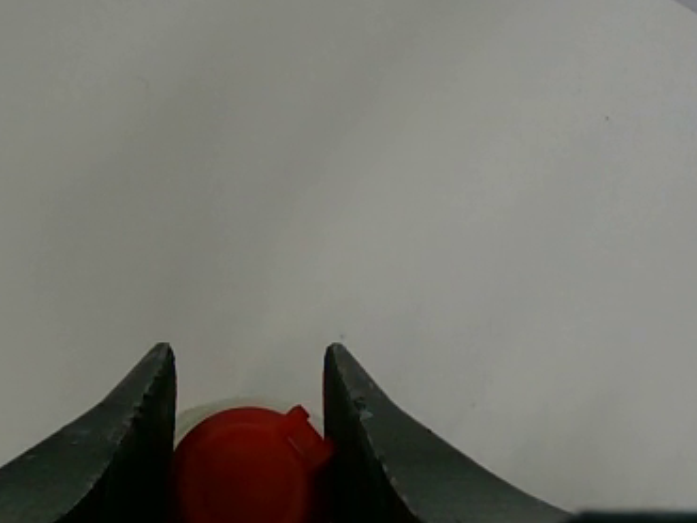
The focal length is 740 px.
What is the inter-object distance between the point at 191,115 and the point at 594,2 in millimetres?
228

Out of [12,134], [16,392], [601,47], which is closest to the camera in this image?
[16,392]

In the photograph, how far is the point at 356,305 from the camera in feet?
1.11

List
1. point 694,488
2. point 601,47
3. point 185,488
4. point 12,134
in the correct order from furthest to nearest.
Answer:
point 601,47
point 12,134
point 694,488
point 185,488

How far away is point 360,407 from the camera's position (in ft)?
0.36

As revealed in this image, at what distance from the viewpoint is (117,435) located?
3.72 inches

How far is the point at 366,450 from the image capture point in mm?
95

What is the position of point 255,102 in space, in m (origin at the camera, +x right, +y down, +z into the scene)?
(-0.048, -0.080, 0.370)

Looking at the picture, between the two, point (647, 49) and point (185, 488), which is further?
point (647, 49)

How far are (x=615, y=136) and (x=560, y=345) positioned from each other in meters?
0.12

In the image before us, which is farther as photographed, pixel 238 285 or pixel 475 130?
pixel 475 130

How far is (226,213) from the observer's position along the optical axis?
1.138 ft

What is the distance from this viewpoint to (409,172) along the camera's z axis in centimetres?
36.6

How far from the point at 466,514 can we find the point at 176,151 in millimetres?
309

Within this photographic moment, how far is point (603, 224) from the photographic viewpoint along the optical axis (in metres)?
0.37

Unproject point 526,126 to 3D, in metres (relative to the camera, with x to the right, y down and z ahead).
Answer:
(0.089, -0.068, 0.382)

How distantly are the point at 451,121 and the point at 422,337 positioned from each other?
0.12 meters

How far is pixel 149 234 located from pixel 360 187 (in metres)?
0.10

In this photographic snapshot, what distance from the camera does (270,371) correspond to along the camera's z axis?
323 mm

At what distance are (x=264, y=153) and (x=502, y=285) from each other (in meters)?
0.13

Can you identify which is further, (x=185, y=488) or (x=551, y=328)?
(x=551, y=328)

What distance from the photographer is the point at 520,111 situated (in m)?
0.39

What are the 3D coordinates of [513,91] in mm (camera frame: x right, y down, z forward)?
(84, -88, 389)
